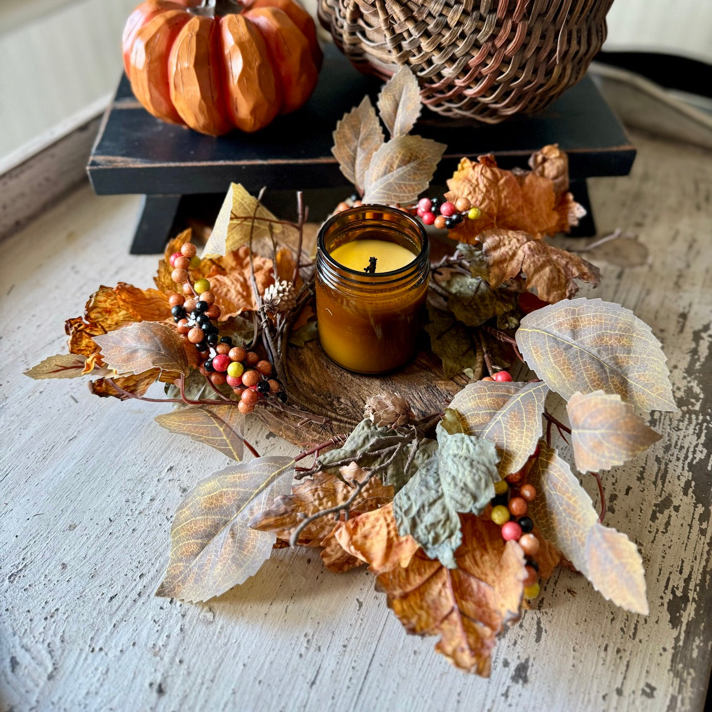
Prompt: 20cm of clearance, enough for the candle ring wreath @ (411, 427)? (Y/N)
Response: N

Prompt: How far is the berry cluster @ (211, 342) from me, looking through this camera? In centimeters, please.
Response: Roughly 61.7cm.

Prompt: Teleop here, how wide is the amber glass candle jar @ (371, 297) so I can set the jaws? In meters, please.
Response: Somewhere near 0.070m.

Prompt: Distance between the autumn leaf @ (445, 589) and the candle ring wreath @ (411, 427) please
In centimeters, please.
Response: About 10.1cm, straight-line.

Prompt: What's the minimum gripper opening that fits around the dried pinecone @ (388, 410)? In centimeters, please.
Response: Somewhere near 2.8cm.

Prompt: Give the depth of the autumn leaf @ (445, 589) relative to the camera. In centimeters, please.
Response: It's 52.8cm away.

